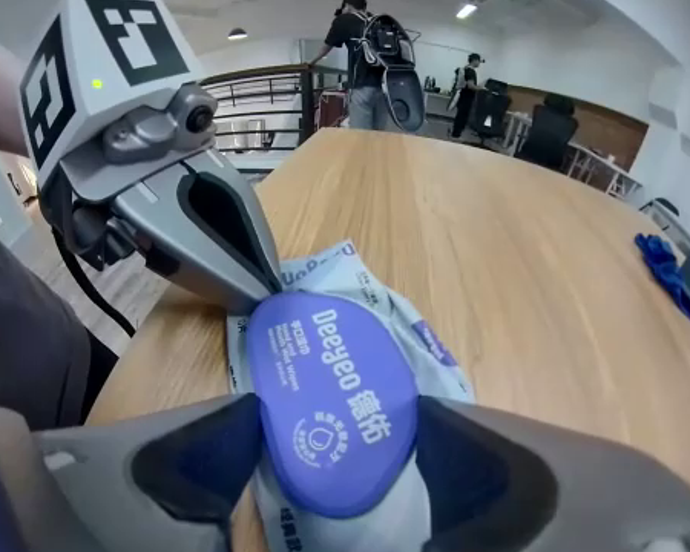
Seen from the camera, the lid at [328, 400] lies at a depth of 8.6 cm.
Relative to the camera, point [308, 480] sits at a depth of 6.7 cm.
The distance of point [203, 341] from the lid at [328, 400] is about 9.9 cm.
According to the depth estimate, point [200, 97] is 9.2 cm from the camera.
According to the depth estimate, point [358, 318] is 11.5 cm from the camera.
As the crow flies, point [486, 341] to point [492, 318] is 2.3 cm.
